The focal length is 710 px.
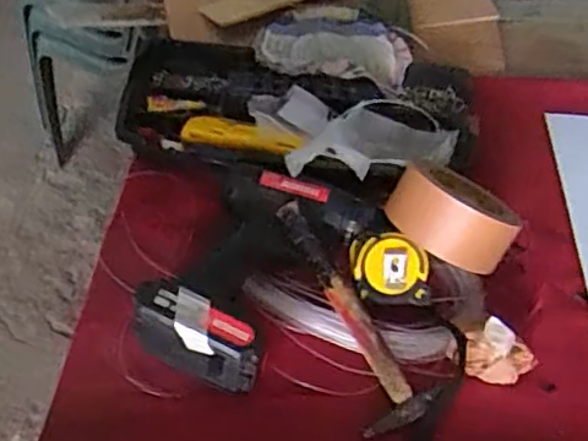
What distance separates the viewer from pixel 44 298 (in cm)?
146.8

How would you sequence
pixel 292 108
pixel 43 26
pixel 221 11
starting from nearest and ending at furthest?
pixel 292 108, pixel 221 11, pixel 43 26

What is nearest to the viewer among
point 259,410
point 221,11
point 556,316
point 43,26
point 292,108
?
point 259,410

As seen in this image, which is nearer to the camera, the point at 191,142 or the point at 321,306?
the point at 321,306

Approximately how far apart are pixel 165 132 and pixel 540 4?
532 millimetres

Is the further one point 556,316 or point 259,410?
point 556,316

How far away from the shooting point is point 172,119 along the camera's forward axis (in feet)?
2.37

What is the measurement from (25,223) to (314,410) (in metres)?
1.21

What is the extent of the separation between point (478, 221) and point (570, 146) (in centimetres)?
24.1

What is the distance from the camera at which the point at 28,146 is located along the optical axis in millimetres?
1733

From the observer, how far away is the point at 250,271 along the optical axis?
2.028 ft

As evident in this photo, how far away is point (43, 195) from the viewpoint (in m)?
1.65

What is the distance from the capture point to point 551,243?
0.68 metres

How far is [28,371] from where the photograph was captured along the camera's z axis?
4.509 ft

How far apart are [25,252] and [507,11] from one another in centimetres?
111.1

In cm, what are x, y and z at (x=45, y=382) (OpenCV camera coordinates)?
(-47.9, 31.3, 136.9)

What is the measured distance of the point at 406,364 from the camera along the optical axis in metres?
0.58

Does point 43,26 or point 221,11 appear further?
point 43,26

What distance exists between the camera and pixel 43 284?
1493 millimetres

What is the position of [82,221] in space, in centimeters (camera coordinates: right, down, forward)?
(-48.1, 0.1, 161.6)

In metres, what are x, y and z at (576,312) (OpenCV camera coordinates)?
(0.247, 0.081, 0.623)

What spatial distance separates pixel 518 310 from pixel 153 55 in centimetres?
47.3

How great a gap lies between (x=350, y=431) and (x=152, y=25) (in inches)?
21.41
